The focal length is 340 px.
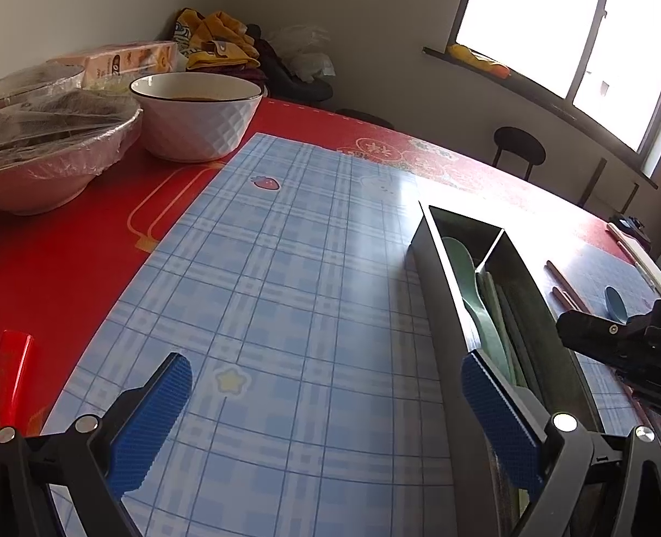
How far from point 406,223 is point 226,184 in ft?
0.58

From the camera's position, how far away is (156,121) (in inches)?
10.17

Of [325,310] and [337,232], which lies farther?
[337,232]

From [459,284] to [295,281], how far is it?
12.4 cm

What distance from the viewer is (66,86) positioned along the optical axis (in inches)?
9.72

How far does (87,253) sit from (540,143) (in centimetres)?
147.9

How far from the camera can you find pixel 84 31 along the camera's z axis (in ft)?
1.25

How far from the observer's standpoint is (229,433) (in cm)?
13.5

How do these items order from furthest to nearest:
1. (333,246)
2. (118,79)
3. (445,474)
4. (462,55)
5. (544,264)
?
1. (462,55)
2. (118,79)
3. (544,264)
4. (333,246)
5. (445,474)

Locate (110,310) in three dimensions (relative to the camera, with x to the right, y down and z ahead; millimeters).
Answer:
(-126, 25, 162)

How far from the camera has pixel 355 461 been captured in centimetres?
13.9

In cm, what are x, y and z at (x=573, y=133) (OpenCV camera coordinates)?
(110.7, -60.1, 113.3)

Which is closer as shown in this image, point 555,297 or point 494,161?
point 555,297

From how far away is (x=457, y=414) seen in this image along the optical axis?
155 millimetres

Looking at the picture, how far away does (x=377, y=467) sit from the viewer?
0.14 metres

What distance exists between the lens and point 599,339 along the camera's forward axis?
0.430 feet

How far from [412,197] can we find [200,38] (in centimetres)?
76.8

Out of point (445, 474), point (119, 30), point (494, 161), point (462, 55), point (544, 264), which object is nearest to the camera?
point (445, 474)

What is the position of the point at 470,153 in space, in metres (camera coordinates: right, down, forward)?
(0.592, -0.479, 1.262)

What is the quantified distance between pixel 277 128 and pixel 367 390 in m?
0.39

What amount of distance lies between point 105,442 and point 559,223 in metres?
0.64

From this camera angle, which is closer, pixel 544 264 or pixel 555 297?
pixel 555 297

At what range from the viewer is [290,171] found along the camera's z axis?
1.135 ft
